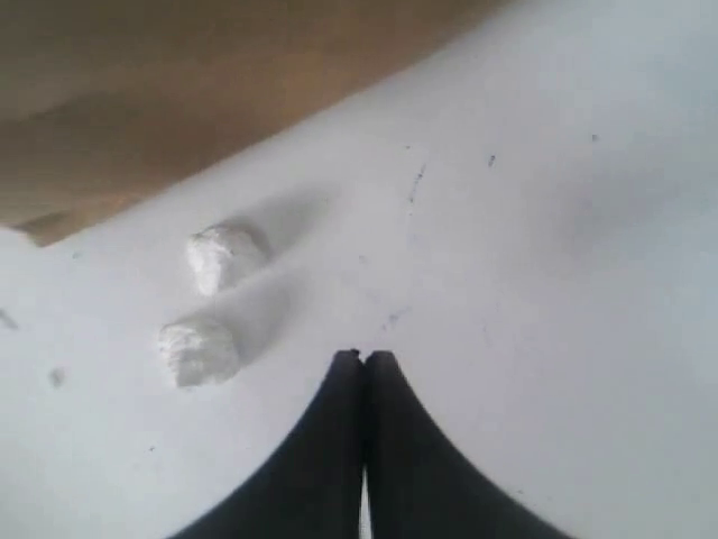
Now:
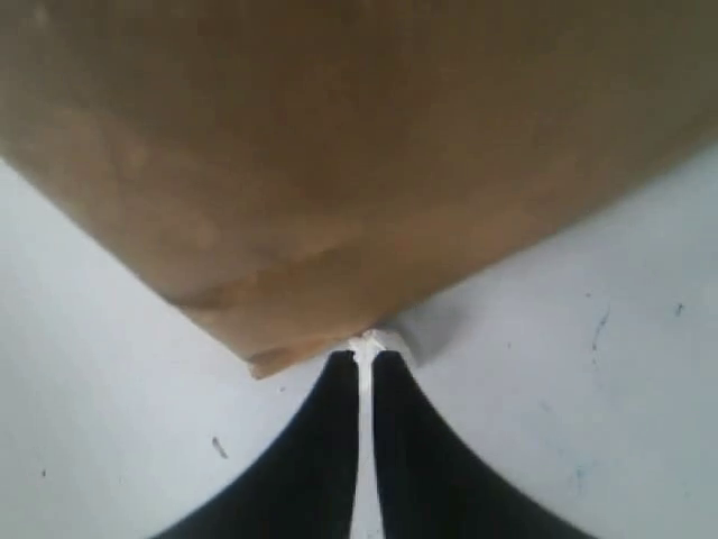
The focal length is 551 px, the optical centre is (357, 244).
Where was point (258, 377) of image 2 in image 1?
[41, 245]
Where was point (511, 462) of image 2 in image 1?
[326, 313]
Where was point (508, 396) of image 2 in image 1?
[327, 252]
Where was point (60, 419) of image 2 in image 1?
out of view
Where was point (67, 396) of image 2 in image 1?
out of view
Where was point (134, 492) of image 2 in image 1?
out of view
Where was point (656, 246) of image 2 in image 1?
[477, 95]
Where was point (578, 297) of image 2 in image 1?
[399, 149]
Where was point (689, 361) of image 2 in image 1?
[494, 209]
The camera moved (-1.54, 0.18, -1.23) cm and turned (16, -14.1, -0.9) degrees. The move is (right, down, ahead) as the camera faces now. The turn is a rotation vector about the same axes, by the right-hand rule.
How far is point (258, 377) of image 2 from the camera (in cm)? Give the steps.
Match in image 1: (41, 245)
Lens distortion: small
With the camera's turn undone = (41, 245) rotated by (-16, 14.1, 0.9) degrees = (193, 392)
Shift in x = 193 - 258 = -65 px
Pixels from centre = 193 - 357 = -164 px
Depth = (focal length * move right - pixels from centre * move ahead) / shift = (551 * (-1.54) - (-164) * (-1.23)) / (-65) = (-848.54 - 201.72) / (-65) = -1050.26 / (-65) = 16.2 cm
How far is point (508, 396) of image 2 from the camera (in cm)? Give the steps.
Match in image 1: (327, 252)
Lens distortion: small
With the camera's turn undone = (327, 252) rotated by (-16, 14.1, 0.9) degrees = (465, 414)
Shift in x = 465 - 508 = -43 px
Pixels from centre = 465 - 357 = 108 px
Depth = (focal length * move right - pixels from centre * move ahead) / shift = (551 * (-1.54) - 108 * (-1.23)) / (-43) = (-848.54 - (-132.84)) / (-43) = -715.7 / (-43) = 16.6 cm
